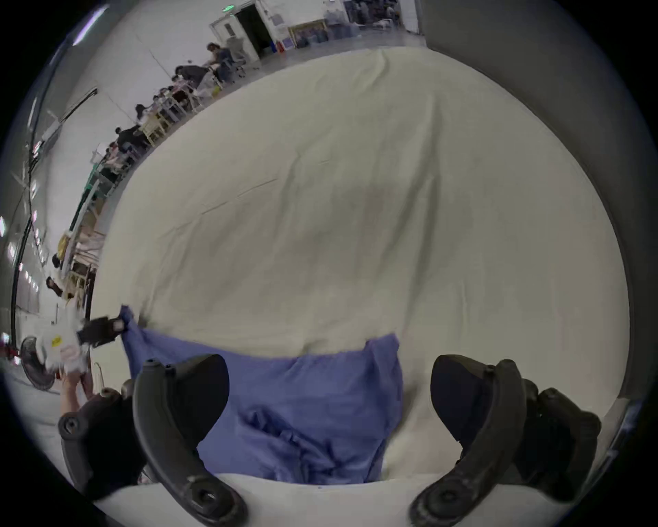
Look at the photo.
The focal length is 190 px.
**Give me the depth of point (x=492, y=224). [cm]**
The estimated depth of point (x=492, y=224) from the camera is 17.8 cm.

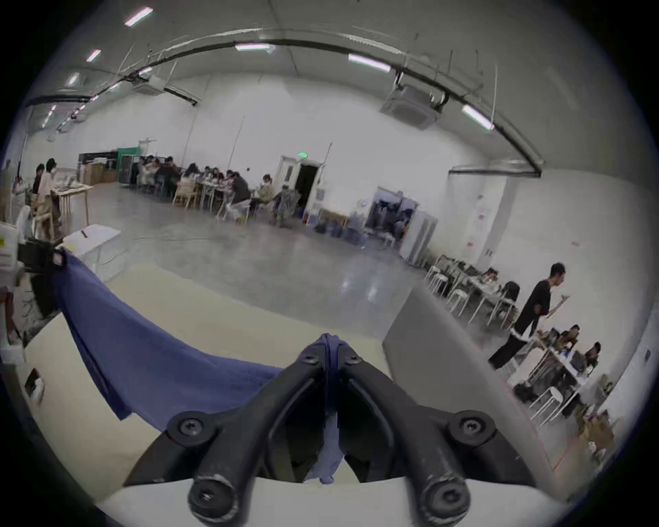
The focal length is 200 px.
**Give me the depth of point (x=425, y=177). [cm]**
The estimated depth of point (x=425, y=177) from the camera is 605.2 cm.

